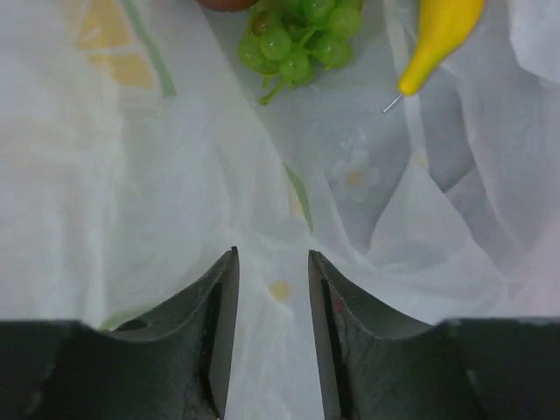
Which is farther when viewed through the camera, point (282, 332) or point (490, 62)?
point (282, 332)

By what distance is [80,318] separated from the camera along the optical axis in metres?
0.346

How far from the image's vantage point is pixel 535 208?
0.878ft

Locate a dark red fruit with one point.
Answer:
[229,3]

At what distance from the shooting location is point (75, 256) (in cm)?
31.7

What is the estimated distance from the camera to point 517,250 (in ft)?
0.941

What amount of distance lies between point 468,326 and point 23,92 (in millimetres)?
329

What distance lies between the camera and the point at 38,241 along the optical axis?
0.313 meters

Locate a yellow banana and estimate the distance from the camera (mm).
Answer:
(439, 33), 217 mm

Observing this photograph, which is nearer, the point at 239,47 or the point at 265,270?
the point at 239,47

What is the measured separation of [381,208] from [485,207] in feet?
0.270

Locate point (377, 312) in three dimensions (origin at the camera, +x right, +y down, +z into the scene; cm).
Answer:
(2.4, 2.4, 8.1)

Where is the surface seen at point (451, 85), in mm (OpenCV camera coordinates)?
(123, -89, 242)

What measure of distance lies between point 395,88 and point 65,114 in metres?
0.251

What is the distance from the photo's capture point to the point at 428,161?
0.863ft

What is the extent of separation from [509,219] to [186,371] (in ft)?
0.969

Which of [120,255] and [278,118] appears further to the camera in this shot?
[120,255]

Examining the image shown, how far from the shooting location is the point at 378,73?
0.793 feet

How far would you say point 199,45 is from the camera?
9.48 inches
